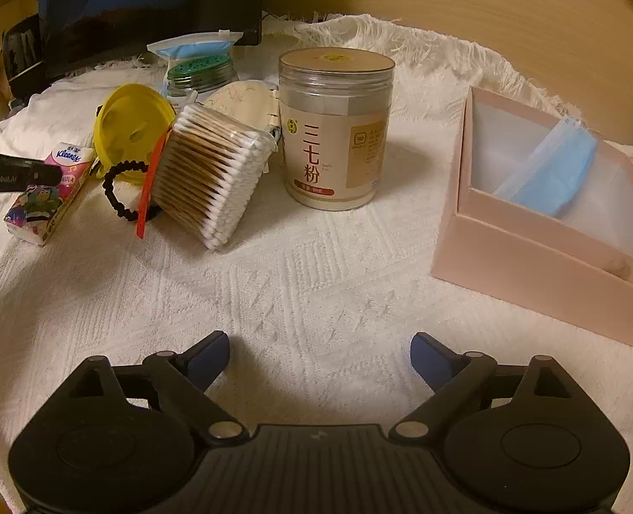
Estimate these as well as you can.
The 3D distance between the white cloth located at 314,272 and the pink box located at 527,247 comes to 0.119 m.
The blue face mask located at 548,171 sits 0.200 m from the camera.
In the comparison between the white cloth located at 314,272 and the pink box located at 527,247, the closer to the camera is the pink box.
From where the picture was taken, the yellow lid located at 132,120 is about 0.240 m away.
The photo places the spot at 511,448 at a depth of 0.043 m.
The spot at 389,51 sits 0.293 m from the camera.
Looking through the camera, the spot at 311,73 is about 0.152 m away.
